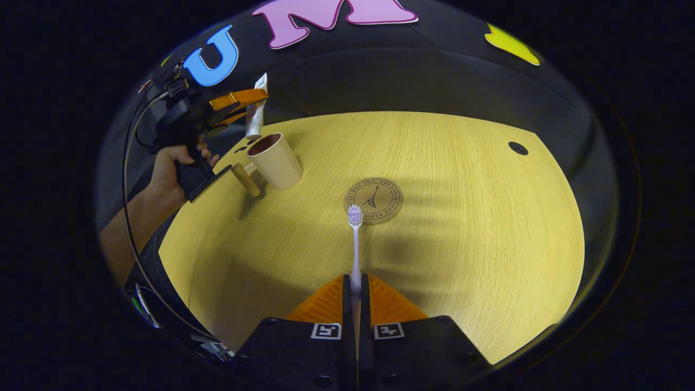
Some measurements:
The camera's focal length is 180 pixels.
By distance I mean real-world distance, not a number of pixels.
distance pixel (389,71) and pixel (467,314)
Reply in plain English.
I get 54.7 centimeters.

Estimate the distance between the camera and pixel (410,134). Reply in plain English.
Looks like 36.4 centimeters.

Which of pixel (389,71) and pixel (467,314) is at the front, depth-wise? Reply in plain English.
pixel (467,314)

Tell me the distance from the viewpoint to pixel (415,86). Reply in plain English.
34.8 centimeters or so.

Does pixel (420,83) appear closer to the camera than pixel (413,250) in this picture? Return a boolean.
false

